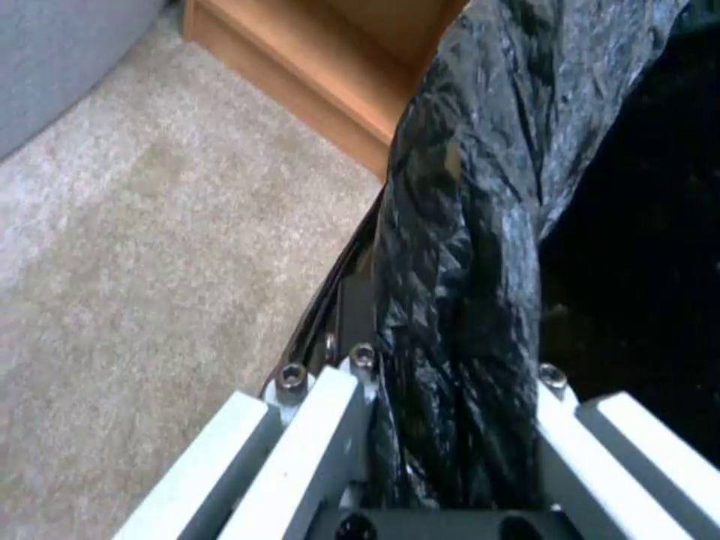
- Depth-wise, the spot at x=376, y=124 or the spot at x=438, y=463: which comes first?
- the spot at x=438, y=463
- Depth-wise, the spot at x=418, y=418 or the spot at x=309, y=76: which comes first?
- the spot at x=418, y=418
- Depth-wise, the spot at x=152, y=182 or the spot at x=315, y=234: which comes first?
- the spot at x=152, y=182
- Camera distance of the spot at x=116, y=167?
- 0.410 m
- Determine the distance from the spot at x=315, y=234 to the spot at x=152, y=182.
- 0.207 m
